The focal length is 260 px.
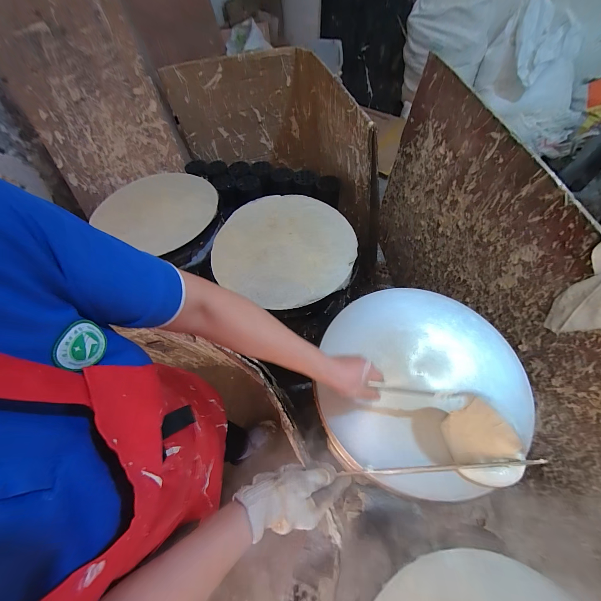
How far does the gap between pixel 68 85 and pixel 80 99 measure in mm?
60

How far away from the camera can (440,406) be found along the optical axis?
445mm

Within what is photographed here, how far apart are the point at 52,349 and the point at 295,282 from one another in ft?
1.56

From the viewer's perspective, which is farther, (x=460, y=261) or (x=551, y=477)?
(x=460, y=261)

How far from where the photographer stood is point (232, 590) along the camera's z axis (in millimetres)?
1000

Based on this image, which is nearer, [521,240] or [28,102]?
[521,240]

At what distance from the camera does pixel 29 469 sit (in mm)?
186

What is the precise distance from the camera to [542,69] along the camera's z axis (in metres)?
1.67

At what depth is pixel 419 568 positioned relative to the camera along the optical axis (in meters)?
0.37

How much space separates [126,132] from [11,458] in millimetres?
1493

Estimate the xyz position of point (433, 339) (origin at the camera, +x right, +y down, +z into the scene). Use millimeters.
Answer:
(270, 80, 525)

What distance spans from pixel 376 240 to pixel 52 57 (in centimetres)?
161.7

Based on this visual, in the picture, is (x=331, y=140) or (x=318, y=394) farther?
(x=331, y=140)

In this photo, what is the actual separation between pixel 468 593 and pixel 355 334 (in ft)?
1.29

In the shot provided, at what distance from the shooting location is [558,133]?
1813 mm

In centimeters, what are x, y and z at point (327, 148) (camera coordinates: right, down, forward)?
(13.5, -76.9, 130.7)

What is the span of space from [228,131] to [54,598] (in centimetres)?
159.2

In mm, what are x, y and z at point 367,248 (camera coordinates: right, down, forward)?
(349, -275, 1357)

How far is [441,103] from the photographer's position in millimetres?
907

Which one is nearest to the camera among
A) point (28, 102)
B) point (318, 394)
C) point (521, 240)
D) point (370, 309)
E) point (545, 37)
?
point (318, 394)

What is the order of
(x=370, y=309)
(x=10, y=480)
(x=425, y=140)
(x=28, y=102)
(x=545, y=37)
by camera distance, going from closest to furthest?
(x=10, y=480), (x=370, y=309), (x=425, y=140), (x=28, y=102), (x=545, y=37)

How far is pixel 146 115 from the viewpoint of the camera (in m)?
1.17

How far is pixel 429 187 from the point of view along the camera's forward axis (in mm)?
1026
